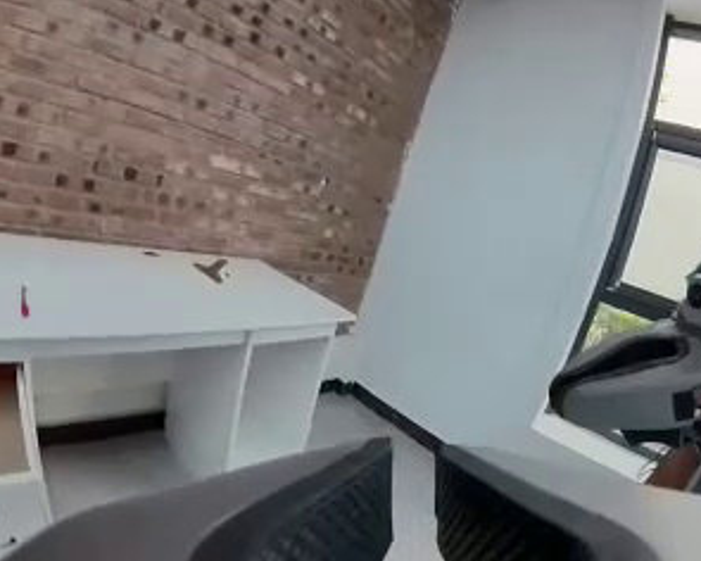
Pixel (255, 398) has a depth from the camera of 1.34 m.
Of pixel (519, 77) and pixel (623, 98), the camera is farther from pixel (519, 77).
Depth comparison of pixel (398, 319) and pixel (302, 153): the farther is pixel (398, 319).
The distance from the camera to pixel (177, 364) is 1.28 m.
